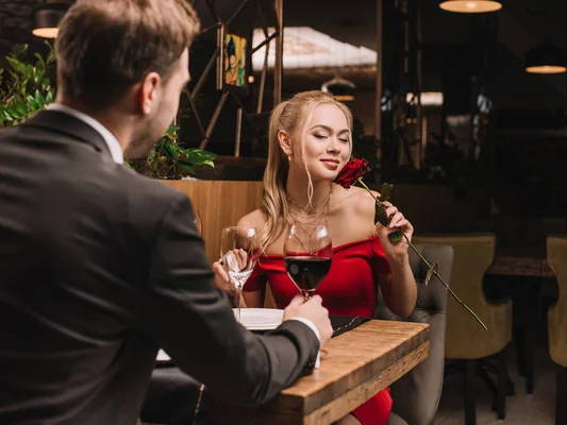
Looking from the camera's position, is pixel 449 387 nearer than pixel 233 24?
No

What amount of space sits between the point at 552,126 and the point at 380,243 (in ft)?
22.2

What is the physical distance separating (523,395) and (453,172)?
8.05 feet

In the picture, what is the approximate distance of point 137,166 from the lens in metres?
2.82

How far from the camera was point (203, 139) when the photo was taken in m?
3.75

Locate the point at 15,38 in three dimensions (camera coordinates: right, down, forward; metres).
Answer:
(-0.97, -0.63, 2.86)

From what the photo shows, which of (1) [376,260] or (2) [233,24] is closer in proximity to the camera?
(1) [376,260]

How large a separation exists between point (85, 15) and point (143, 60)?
10 cm

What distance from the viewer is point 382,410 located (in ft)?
7.11

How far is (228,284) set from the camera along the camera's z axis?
1982 millimetres

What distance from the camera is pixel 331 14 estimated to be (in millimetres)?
6636

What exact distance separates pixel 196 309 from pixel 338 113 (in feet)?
5.18

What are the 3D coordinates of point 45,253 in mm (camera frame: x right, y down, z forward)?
(-322, 55, 1073)

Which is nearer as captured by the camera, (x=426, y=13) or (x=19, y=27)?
(x=19, y=27)

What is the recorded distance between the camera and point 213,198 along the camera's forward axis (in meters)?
3.09

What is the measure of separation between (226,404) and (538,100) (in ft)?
26.6

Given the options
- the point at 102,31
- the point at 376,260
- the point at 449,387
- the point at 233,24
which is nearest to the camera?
the point at 102,31

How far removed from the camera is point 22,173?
1105 millimetres

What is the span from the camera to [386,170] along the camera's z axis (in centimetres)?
580

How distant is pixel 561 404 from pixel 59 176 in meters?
3.44

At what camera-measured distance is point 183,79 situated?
1285 millimetres

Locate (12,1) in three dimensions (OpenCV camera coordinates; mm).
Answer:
(-972, -757, 2844)

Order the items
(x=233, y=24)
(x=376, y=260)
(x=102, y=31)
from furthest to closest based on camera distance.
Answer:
1. (x=233, y=24)
2. (x=376, y=260)
3. (x=102, y=31)
